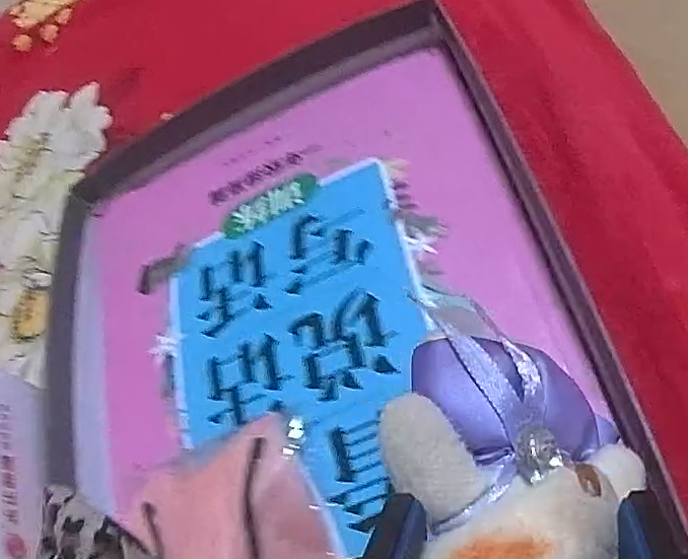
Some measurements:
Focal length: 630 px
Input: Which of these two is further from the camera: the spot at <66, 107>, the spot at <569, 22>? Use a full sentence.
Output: Depth comparison of the spot at <66, 107> and the spot at <569, 22>: the farther is the spot at <66, 107>.
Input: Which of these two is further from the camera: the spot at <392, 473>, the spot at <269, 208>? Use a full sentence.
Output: Depth comparison of the spot at <392, 473> and the spot at <269, 208>: the farther is the spot at <269, 208>.
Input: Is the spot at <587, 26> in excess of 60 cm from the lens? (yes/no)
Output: no
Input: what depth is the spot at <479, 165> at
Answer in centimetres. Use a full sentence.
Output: The distance between the lens and the spot at <479, 165> is 25.2 cm.
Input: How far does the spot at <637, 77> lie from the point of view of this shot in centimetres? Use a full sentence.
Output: The camera sees the spot at <637, 77> at a depth of 24.0 cm.
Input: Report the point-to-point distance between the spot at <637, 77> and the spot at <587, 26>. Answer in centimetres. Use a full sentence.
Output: The distance of the spot at <637, 77> from the spot at <587, 26> is about 4.4 cm.
